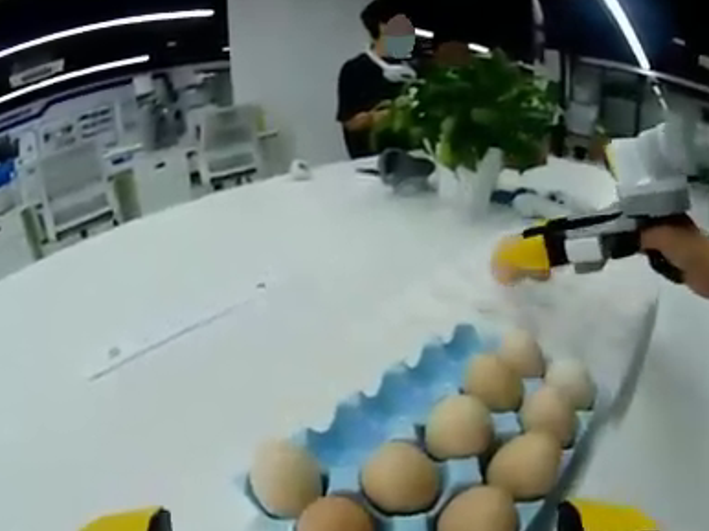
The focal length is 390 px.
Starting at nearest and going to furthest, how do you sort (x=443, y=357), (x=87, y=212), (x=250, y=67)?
(x=443, y=357)
(x=87, y=212)
(x=250, y=67)

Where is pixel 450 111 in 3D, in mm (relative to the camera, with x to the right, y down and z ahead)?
(177, -295, 680)

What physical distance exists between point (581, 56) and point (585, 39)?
1.048ft

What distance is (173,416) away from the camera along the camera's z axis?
0.284m

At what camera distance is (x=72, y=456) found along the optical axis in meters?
0.234

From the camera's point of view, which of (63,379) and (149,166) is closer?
(63,379)

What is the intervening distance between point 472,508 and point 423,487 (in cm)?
3.0

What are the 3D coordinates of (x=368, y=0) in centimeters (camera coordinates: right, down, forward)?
(11.9, -258.1, 314.1)

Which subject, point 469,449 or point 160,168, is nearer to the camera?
point 469,449

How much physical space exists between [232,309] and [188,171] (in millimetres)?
2257

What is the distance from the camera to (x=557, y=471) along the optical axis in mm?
176

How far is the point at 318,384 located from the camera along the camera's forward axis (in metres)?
0.317

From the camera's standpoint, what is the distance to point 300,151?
10.164ft

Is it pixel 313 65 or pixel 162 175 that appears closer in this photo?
pixel 162 175

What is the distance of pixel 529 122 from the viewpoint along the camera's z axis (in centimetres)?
67.7

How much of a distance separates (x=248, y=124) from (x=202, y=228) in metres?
2.194

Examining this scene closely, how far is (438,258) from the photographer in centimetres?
54.8

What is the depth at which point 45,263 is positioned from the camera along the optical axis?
0.665 m

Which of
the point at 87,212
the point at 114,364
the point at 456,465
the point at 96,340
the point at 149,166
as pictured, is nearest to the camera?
the point at 456,465

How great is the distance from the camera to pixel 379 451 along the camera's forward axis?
194mm

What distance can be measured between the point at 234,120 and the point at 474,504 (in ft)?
9.206

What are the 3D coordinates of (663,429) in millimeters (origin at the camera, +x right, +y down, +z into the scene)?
(267, 126, 234)

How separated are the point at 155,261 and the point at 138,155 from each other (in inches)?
96.68
